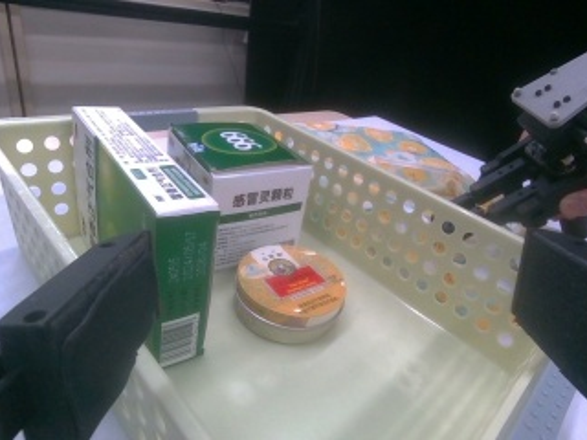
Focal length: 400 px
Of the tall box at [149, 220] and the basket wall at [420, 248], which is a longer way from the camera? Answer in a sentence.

Of the tall box at [149, 220] and the basket wall at [420, 248], the more distant from the viewpoint is the basket wall.

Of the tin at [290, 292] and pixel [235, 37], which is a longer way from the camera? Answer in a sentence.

Of the tin at [290, 292] and pixel [235, 37], the more distant from the viewpoint is pixel [235, 37].

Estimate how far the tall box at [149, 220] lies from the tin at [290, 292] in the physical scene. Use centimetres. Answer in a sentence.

The Euclidean distance from the tin at [290, 292] to the tall box at [149, 220] measures 10.3 centimetres.

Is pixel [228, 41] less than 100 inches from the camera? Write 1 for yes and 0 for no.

1

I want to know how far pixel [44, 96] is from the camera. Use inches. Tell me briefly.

The distance from the camera to pixel [44, 96] is 53.6 inches.

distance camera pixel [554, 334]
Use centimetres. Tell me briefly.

The distance from the camera to pixel [554, 334] is 8.1 centimetres.

